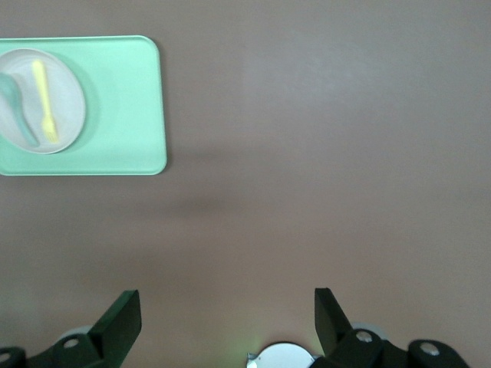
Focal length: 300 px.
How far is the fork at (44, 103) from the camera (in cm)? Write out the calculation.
Physical size ≈ 15.8 cm
Edges: (36, 59), (51, 142)
Size in the image = √((51 - 36)² + (142 - 59)²) = 84 px
Depth = focal length × physical size / size in the image = 300 × 15.8 / 84 = 56.4 cm
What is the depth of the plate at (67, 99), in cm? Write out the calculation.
Physical size ≈ 19.8 cm
Edges: (42, 51), (42, 153)
Size in the image = 153 - 51 = 102 px
Depth = focal length × physical size / size in the image = 300 × 19.8 / 102 = 58.2 cm
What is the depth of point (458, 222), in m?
0.61
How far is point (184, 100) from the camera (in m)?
0.58
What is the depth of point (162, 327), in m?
0.72
